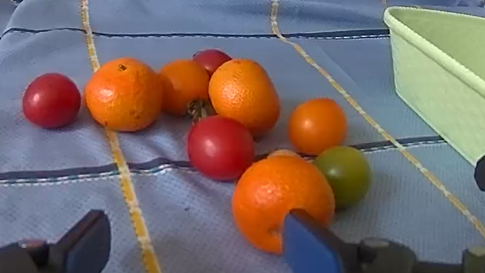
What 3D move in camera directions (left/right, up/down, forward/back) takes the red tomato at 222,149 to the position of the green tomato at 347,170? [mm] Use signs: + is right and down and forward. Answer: [+52, +9, -7]
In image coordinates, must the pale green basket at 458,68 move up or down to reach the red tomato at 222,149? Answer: down
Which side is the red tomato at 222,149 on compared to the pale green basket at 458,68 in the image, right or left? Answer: left
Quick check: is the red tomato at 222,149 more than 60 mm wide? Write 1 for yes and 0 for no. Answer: 0
